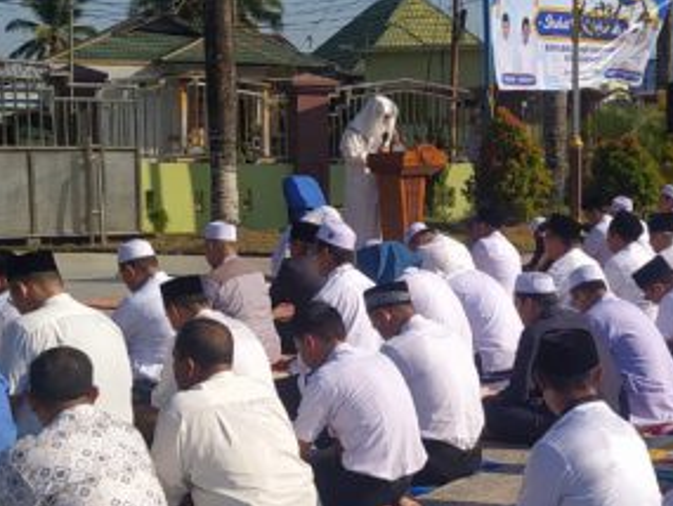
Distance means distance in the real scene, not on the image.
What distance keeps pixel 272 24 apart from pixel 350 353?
47.3 metres

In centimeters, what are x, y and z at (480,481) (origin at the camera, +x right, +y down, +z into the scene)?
(71, 112, 683)

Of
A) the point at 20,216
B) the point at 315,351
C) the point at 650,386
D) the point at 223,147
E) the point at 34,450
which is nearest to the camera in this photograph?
the point at 34,450

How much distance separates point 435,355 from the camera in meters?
6.50

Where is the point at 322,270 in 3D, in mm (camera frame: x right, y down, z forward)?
(-82, 110, 8649)

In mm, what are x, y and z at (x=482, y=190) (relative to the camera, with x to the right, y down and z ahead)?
(2027, -870, 19357)

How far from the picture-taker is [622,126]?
74.8 feet

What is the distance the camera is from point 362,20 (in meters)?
43.9

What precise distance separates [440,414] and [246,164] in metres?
15.6

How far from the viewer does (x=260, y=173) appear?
71.2 feet

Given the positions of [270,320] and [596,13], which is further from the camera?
[596,13]

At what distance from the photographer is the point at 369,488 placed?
5.97m

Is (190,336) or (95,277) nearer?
(190,336)

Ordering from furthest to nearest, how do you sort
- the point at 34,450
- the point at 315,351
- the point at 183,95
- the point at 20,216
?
the point at 183,95
the point at 20,216
the point at 315,351
the point at 34,450

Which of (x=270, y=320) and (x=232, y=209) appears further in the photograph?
(x=232, y=209)

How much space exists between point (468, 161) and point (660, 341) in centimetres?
1505

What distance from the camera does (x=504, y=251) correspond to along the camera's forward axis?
418 inches

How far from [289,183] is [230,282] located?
3493mm

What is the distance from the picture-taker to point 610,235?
1049 cm

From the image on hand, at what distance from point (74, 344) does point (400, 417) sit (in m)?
1.52

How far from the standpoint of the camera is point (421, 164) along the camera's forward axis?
45.9 feet

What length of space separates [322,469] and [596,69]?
11.9 m

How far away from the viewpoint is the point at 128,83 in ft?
66.1
